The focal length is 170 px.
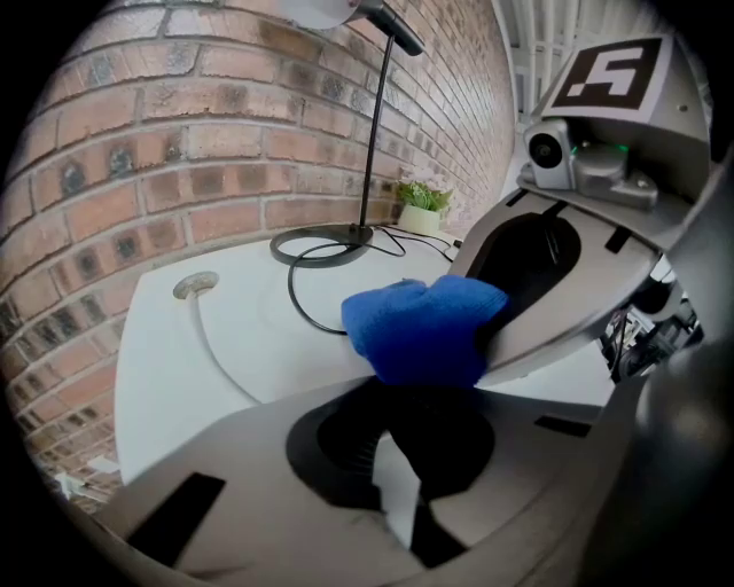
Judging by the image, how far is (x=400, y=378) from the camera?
3.48 inches

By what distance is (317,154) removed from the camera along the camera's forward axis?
26.3 centimetres

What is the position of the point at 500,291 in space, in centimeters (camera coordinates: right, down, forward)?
(5.2, 0.2, 6.6)

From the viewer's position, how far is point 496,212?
0.094m

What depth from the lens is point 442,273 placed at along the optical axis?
290 millimetres

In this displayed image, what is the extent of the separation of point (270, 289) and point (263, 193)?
0.184m

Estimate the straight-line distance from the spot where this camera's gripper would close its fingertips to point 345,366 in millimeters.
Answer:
34

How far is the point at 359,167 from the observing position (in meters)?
0.350

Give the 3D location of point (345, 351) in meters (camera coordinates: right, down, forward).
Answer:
(-0.027, 0.050, 0.127)

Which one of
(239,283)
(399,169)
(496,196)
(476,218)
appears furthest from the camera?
(496,196)

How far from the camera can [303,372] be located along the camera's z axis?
105 millimetres

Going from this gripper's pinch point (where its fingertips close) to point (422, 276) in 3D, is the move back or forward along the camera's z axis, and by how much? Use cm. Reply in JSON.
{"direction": "forward", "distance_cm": 15.3}

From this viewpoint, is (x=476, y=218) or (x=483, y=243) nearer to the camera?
(x=483, y=243)

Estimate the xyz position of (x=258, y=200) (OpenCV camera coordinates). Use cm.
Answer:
(-20.1, -14.2, 23.1)

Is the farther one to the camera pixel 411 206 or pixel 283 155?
pixel 411 206

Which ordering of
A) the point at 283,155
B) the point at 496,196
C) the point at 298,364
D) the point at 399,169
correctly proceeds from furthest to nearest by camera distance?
the point at 496,196 > the point at 399,169 > the point at 283,155 > the point at 298,364

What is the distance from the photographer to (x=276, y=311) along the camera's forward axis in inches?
5.71

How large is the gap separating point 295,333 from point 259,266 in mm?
130

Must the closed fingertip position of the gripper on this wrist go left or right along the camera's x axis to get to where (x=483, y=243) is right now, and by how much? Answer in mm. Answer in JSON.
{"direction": "right", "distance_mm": 53}

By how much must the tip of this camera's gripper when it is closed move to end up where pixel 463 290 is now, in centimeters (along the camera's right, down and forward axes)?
(2.5, -5.2, -4.6)

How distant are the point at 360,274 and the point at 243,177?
23.8cm

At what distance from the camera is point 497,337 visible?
0.197ft

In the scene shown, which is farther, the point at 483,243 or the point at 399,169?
the point at 399,169

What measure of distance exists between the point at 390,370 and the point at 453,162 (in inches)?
36.64

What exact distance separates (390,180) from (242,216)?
384 mm

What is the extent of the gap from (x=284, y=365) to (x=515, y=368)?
132 mm

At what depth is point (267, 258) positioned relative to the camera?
219 mm
